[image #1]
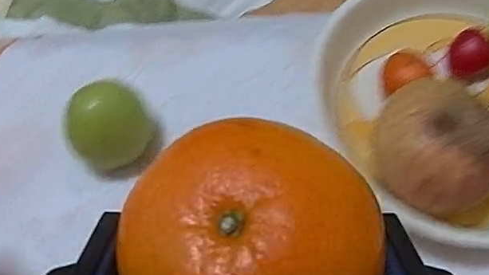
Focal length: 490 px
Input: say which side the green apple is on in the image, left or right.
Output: left
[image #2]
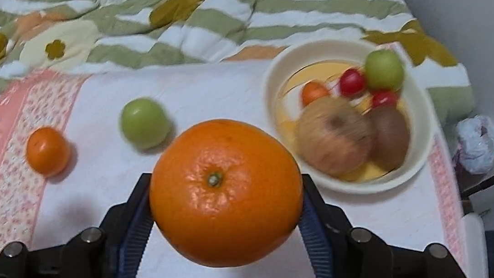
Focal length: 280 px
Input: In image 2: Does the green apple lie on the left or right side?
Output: left
